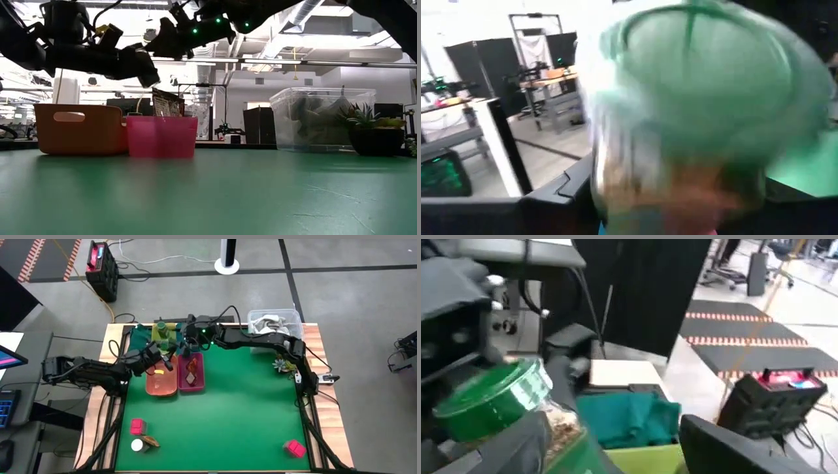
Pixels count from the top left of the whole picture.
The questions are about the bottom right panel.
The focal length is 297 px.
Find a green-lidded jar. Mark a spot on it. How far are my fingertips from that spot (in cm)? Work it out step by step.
Where the fingertips would meet: at (617, 425), depth ~ 10.9 cm
Green-lidded jar: at (506, 395), depth ~ 11.7 cm
Forward = object depth - fingertip depth = 11.7 - 10.9 = 0.8 cm
Right of the fingertips ~ -4.3 cm
Down from the fingertips ~ -1.0 cm
Distance = sqrt(forward**2 + right**2 + down**2) = sqrt(0.8**2 + (-4.3)**2 + (-1.0)**2) = 4.5 cm
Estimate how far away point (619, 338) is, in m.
2.323
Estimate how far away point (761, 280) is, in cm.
425.7
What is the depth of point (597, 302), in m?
2.160
